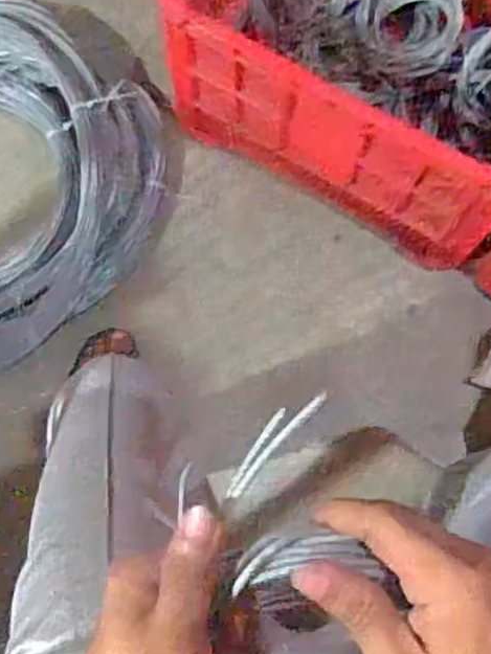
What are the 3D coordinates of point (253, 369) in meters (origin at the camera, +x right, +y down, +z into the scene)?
(0.011, 0.071, 1.197)

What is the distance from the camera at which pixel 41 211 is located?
4.032 feet

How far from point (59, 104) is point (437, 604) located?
3.575ft

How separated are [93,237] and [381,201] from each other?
1.397 ft

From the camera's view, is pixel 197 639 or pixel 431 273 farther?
pixel 431 273

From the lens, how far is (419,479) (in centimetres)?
106.6

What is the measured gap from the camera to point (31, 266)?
1145 millimetres

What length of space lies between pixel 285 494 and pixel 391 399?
0.221 meters

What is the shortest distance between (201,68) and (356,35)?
11.46 inches

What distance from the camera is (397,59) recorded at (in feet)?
4.028

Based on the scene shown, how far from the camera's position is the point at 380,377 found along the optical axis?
1186mm

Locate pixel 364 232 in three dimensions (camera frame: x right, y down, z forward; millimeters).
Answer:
(169, -131, 1163)

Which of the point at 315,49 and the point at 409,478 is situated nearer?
the point at 409,478

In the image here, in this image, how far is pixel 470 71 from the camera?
1129mm

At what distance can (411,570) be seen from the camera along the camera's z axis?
304 mm

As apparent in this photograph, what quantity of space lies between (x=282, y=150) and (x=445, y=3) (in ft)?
1.079

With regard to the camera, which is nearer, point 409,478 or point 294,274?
point 409,478

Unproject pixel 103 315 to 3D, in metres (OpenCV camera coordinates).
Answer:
(-0.228, -0.016, 1.197)

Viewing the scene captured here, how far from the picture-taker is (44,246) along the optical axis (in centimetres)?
114.9

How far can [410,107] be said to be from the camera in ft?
4.090

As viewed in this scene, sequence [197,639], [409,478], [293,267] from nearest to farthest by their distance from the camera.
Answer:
[197,639] → [409,478] → [293,267]

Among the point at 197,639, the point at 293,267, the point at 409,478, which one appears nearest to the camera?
the point at 197,639

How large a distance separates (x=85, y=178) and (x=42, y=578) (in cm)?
76.4
